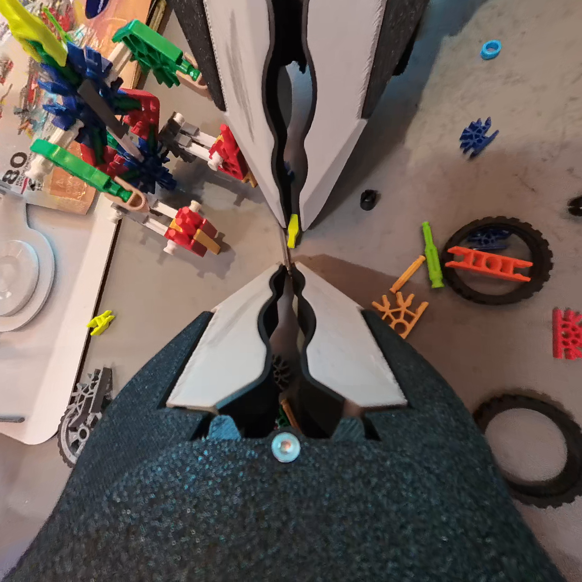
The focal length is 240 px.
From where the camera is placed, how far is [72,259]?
0.192 meters

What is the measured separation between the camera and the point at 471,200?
0.135m

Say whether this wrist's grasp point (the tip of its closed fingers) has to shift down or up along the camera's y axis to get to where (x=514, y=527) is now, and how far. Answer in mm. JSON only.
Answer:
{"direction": "down", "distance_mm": 58}

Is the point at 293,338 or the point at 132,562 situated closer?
the point at 132,562

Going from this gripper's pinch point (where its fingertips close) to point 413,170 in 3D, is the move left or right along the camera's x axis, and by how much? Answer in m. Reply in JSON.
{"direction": "right", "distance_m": 0.072}

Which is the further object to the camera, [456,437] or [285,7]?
[285,7]

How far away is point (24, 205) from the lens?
0.207m

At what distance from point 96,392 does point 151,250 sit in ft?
0.332

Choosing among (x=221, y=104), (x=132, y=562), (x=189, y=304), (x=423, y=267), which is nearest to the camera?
(x=132, y=562)

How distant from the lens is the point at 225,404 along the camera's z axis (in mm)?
63

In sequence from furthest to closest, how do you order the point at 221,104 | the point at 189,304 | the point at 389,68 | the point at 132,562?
the point at 189,304 → the point at 221,104 → the point at 389,68 → the point at 132,562

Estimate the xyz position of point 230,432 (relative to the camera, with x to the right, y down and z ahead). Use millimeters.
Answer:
(-14, 33, 57)

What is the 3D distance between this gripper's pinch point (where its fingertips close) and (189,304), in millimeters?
75

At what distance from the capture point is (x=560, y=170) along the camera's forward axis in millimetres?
127

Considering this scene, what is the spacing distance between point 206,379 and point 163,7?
312 mm

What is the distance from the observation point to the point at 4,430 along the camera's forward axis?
0.597 feet

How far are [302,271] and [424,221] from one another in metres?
0.079

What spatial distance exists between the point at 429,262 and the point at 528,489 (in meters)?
0.112

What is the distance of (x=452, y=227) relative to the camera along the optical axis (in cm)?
13.6

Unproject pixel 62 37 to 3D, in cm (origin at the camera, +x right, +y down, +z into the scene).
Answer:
(-17.2, -19.1, 18.4)

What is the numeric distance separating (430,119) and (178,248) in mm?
182

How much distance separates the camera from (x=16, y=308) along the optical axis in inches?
7.38

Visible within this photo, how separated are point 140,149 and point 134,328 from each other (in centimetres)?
11.7

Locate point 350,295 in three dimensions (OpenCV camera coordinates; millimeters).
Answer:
(35, 2, 143)

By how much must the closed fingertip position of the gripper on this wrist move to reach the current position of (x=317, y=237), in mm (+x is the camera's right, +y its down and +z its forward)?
(16, -18, 1)

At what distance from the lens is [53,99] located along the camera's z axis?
147 mm

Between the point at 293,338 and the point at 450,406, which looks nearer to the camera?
the point at 450,406
